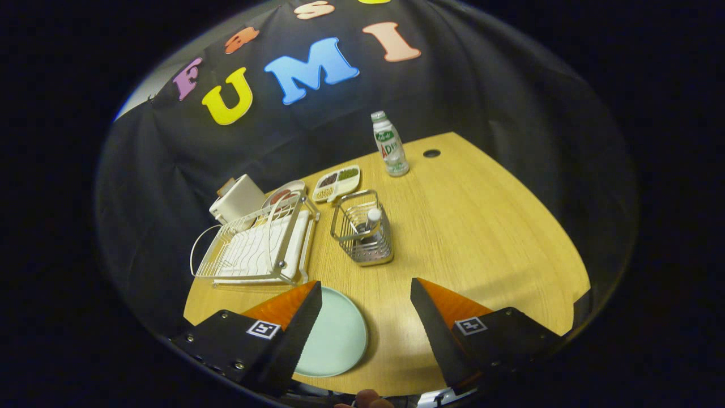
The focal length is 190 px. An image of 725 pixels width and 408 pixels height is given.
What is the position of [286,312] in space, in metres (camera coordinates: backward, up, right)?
(-0.087, -0.069, -0.048)

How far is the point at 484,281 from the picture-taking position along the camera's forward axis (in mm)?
204

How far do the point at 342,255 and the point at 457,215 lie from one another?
239mm

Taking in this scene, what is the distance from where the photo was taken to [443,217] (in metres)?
0.333

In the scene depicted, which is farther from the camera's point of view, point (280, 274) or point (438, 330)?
point (280, 274)

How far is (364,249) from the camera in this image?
0.290 m

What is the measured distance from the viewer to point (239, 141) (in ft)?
2.154

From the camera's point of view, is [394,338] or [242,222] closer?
[394,338]

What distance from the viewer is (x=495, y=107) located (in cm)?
51.5

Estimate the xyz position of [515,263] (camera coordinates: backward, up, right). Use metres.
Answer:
(-0.199, -0.089, 0.221)

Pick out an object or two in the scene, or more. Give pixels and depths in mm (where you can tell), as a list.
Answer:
- white box (238,199): 557 mm
- pale green plate (337,334): 211 mm
- divided tray (338,182): 570 mm
- white-handled utensil (371,217)
- white wire dish rack (255,250)
- plastic bottle (389,144): 431 mm

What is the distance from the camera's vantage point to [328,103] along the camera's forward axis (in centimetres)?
61.5

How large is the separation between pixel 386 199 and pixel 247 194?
542mm

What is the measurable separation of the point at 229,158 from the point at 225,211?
41.2cm

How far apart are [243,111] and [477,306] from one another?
969mm

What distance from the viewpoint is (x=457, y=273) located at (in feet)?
0.767

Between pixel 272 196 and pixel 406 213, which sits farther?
pixel 272 196

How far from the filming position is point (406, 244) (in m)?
0.317
